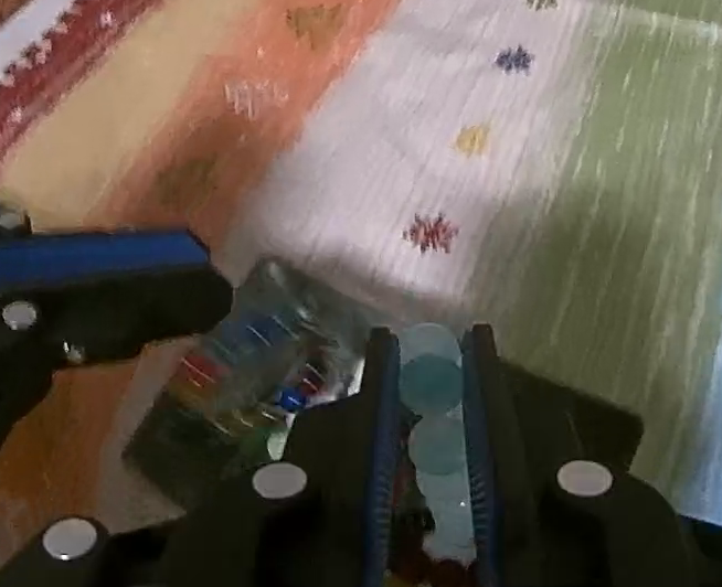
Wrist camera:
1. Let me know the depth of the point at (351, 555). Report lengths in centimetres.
approx. 7.6 cm
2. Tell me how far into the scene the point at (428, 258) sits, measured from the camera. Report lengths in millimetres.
approx. 300 mm
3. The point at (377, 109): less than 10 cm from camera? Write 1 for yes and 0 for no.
0
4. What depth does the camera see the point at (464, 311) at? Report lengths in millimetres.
approx. 285 mm
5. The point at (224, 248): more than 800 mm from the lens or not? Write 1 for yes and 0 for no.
0
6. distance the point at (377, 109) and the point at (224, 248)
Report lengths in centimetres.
approx. 11.0 cm
